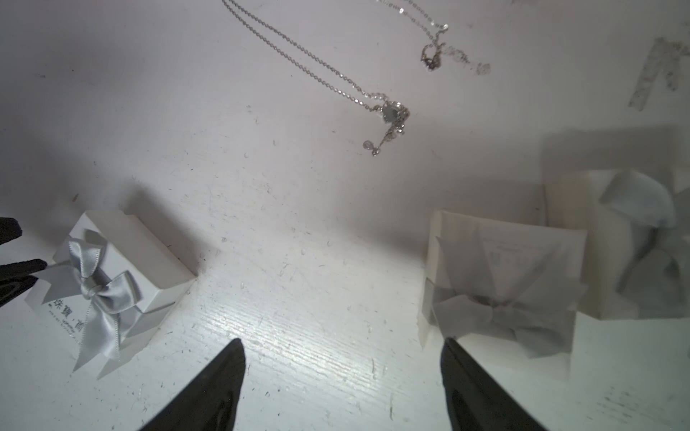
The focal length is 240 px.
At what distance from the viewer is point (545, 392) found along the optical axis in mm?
157

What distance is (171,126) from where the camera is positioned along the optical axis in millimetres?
192

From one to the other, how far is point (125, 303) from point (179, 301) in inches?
1.56

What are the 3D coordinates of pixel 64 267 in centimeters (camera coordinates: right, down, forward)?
(-18.1, 3.3, 15.7)

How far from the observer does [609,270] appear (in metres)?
0.12

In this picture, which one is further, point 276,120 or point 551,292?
point 276,120

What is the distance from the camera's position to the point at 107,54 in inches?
7.91

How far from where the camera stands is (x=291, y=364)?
17.7 cm

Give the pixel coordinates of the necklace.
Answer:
(390,111)

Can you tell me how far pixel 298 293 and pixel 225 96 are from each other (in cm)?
15.2

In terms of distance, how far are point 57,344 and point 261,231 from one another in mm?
197

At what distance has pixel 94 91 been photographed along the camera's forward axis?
20.2 cm

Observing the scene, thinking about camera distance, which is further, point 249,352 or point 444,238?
point 249,352

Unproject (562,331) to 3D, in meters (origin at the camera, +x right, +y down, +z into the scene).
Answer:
(0.108, 0.054, 0.119)

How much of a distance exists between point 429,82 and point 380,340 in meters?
0.17

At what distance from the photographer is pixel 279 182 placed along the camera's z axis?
0.594ft

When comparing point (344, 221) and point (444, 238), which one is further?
point (344, 221)

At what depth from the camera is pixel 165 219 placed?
0.628 feet
